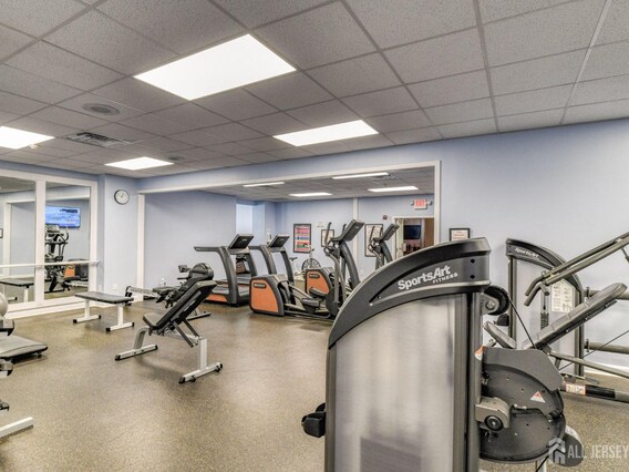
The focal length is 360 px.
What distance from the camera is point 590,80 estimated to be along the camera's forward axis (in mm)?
2823

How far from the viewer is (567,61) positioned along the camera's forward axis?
2536 millimetres

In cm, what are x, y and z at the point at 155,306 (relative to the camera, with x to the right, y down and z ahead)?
(-322, 143, 719)

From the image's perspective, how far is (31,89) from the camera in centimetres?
305

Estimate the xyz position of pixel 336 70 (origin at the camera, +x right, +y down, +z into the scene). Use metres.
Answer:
(0.17, -1.26, 2.72)

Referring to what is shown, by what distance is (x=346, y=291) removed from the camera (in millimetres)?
6032

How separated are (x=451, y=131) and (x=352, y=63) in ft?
6.68

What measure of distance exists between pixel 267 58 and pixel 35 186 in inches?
240

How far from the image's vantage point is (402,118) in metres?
3.78

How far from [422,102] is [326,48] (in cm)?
134

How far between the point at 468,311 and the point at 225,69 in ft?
8.06

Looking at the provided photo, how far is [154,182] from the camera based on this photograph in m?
7.47

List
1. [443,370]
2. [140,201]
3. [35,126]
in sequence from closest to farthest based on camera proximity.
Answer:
[443,370]
[35,126]
[140,201]

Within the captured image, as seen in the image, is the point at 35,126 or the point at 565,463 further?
the point at 35,126

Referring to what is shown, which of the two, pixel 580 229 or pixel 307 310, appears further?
pixel 307 310

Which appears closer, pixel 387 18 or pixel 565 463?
pixel 565 463

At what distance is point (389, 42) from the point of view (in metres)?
2.33

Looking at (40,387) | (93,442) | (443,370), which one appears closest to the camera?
(443,370)

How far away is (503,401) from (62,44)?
3.18 m

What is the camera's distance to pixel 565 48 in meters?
2.36

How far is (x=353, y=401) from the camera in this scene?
55.3 inches

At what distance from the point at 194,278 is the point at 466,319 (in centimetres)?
352

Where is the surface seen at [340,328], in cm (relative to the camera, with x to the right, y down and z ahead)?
(10, 37, 141)
